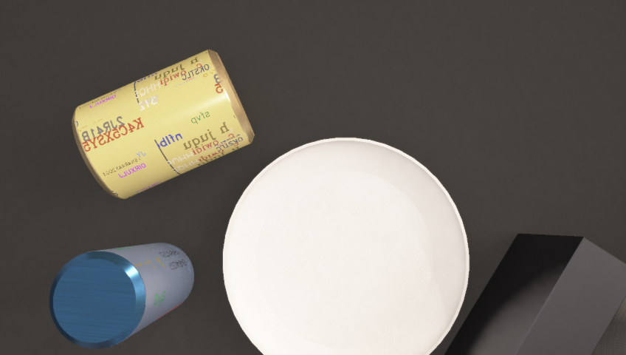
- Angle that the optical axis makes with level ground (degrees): 85 deg
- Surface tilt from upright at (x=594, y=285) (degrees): 90 deg
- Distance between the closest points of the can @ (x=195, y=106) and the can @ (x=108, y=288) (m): 0.04m
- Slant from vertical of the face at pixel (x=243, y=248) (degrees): 65 deg
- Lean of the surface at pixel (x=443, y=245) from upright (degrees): 66 deg
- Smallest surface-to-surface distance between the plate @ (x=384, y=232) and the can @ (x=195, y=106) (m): 0.02m
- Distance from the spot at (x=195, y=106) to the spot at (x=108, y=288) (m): 0.13m
